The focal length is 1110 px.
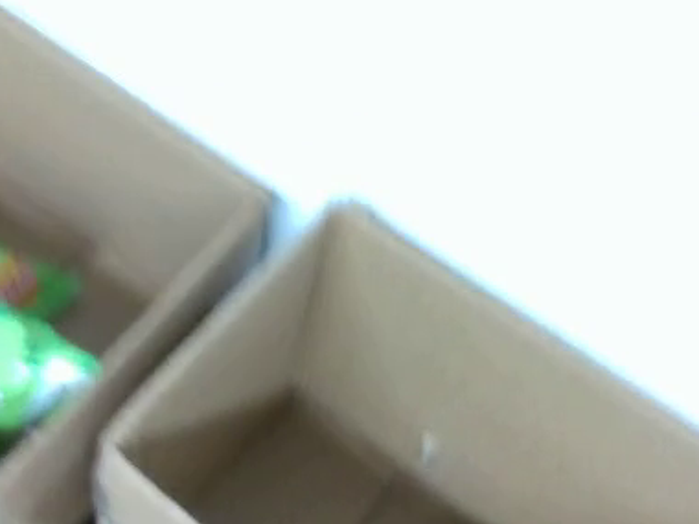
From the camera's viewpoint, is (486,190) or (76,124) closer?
(486,190)

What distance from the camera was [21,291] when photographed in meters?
0.68

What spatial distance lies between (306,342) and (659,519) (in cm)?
21.6

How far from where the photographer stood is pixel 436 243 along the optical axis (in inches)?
22.11

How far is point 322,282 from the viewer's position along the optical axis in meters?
0.60

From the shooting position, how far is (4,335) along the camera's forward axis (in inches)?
21.28

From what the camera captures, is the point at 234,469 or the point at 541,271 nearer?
the point at 541,271

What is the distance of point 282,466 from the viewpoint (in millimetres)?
662

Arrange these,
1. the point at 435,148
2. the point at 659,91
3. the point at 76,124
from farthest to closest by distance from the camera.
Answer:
the point at 76,124, the point at 435,148, the point at 659,91

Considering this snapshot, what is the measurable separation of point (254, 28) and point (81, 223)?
21.9 centimetres

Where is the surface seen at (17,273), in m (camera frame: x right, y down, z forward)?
(-0.202, 0.007, 0.686)

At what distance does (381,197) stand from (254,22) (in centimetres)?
10.4

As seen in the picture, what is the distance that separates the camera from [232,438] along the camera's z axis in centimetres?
61.5

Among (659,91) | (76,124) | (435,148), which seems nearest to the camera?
(659,91)

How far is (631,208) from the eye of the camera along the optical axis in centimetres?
47.7

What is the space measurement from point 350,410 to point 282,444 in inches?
1.85

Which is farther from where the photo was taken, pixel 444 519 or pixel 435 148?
pixel 444 519

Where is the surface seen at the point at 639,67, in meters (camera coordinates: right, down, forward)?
(0.111, -0.074, 0.435)

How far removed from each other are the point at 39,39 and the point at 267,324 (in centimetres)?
20.4

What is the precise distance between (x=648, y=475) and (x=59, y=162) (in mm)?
381

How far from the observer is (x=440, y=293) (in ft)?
1.80

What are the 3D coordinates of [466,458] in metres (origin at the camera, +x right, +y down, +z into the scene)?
(0.066, 0.111, 0.623)

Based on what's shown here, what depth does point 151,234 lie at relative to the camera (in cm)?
66.4
